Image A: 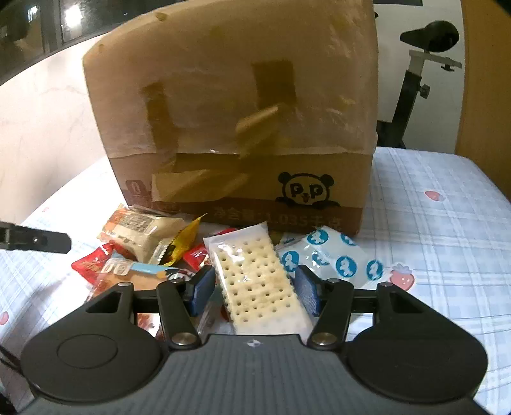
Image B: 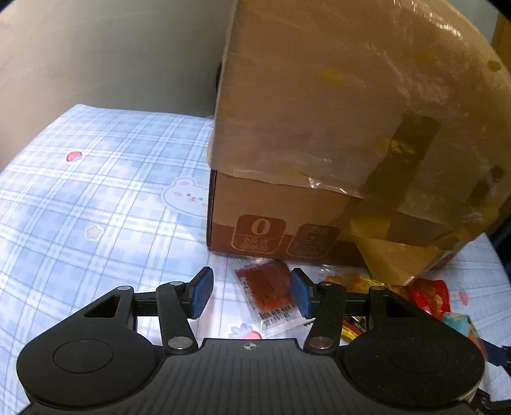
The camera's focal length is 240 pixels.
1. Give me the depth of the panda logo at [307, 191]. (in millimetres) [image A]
200
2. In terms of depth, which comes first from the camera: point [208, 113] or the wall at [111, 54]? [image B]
wall at [111, 54]
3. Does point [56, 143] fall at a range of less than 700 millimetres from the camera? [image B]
Yes
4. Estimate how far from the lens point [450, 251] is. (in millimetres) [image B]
144
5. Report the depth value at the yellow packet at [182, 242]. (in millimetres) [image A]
203
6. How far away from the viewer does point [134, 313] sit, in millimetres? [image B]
81
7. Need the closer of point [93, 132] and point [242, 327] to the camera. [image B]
point [242, 327]
